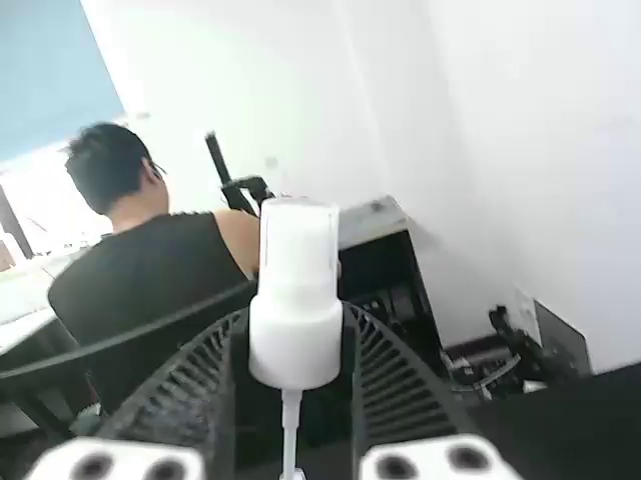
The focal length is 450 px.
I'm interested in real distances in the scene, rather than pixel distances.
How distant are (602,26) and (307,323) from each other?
2.414ft

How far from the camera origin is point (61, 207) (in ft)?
6.88

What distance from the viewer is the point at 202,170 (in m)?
1.88

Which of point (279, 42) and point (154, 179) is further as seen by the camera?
point (279, 42)

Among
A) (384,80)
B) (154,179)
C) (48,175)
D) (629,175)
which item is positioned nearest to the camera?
(629,175)

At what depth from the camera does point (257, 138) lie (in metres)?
1.79

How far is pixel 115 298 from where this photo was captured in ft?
2.88

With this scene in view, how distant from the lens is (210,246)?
0.90 m

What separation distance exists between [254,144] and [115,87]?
611 millimetres

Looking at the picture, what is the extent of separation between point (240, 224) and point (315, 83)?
90.9 cm

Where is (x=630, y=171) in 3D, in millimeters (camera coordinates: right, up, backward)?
(479, 97, -691)

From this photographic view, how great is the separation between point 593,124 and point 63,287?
1010 millimetres

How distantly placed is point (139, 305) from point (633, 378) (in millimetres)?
778

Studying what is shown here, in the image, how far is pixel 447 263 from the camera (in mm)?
1626

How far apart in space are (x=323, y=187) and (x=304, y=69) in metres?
0.44

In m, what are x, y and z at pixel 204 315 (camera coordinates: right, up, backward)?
(-0.187, -0.136, -0.771)

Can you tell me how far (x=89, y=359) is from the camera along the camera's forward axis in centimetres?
73.4

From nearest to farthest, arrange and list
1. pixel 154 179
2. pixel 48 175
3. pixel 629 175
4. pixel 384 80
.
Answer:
pixel 629 175
pixel 154 179
pixel 384 80
pixel 48 175

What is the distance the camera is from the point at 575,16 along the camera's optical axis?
27.12 inches

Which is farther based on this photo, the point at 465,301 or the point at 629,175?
the point at 465,301

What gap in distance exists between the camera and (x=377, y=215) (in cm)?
168.6

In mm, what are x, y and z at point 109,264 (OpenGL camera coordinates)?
(-403, -57, -895)

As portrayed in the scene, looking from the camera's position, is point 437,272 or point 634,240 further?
point 437,272
